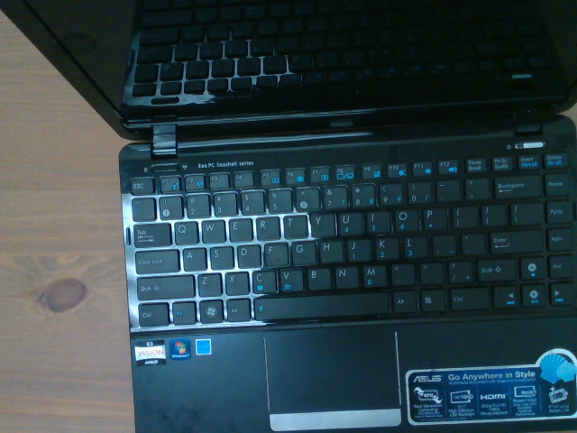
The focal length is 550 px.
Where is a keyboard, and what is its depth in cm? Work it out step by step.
Pixel: (435, 230)
Edge pixels: (347, 145), (354, 320)
Span in pixels = sqrt((354 - 347)^2 + (320 - 145)^2) = 175 px
True span: about 11.5 cm
Depth = focal length * true span / span in pixels = 550 * 11.5 / 175 = 36.1 cm
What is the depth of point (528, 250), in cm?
35.3
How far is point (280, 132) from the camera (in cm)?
37.2
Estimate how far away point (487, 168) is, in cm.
35.9
